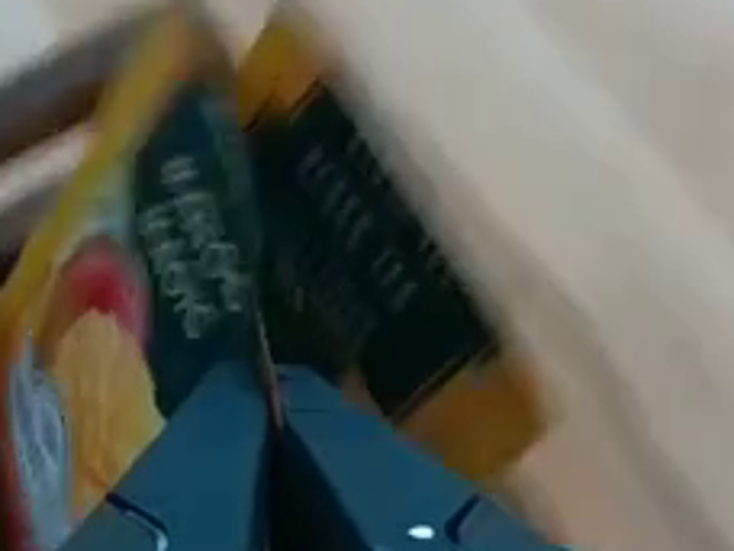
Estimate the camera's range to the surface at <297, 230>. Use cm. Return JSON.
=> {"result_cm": 12.6}
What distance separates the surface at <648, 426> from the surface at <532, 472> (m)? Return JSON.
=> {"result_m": 0.022}
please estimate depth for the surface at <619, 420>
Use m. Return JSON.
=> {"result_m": 0.195}
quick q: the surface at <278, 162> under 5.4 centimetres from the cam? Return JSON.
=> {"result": false}
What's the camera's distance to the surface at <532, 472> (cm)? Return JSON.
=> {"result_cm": 19.2}
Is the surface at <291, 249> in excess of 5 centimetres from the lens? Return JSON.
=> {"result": true}
